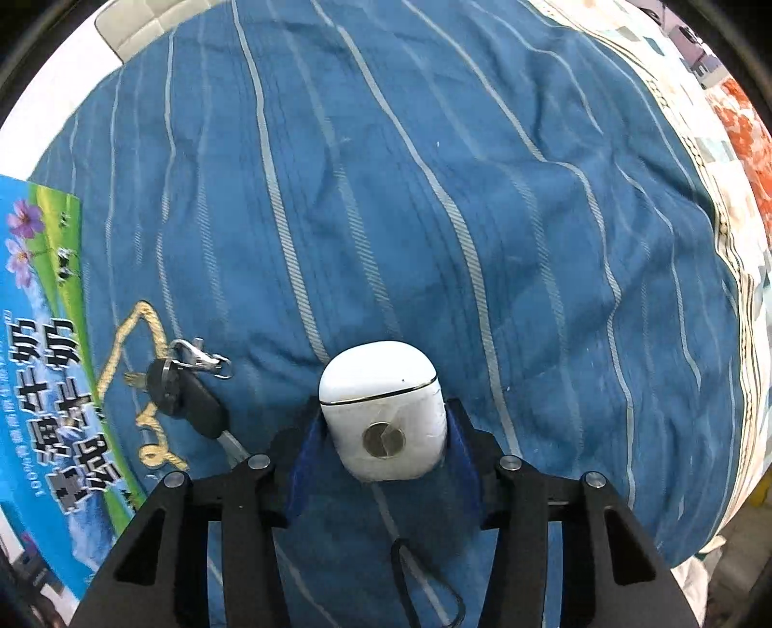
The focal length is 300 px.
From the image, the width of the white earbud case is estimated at 4.4 cm.
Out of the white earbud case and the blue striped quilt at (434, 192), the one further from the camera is the blue striped quilt.
